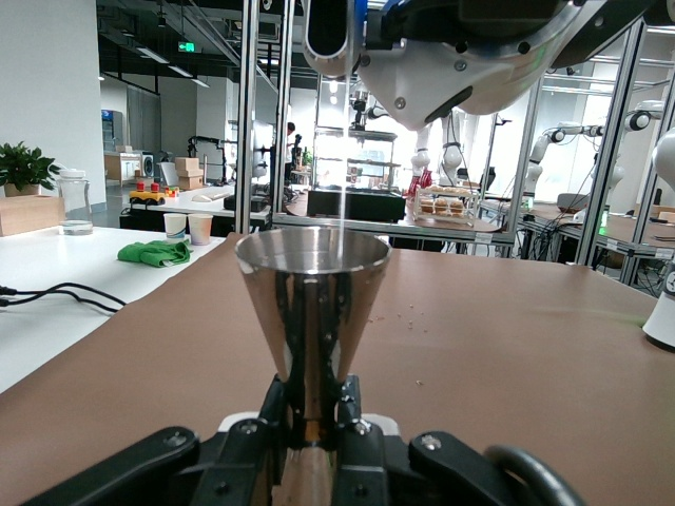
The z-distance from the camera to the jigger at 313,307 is 4.4 inches.
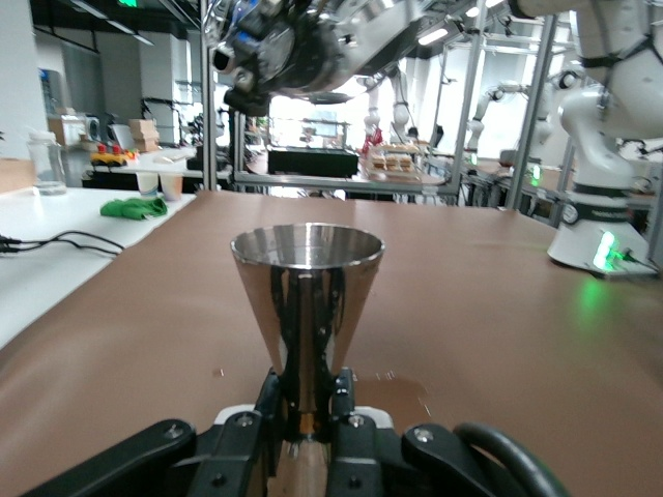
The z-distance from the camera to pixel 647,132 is 29.0 inches.
